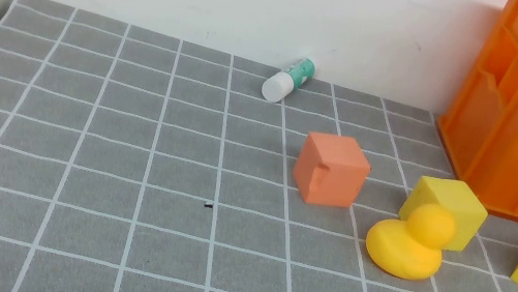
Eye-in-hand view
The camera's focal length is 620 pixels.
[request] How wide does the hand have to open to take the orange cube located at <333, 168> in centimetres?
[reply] about 5.5 cm
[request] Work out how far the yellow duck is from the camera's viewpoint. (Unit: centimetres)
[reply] about 40.1 cm
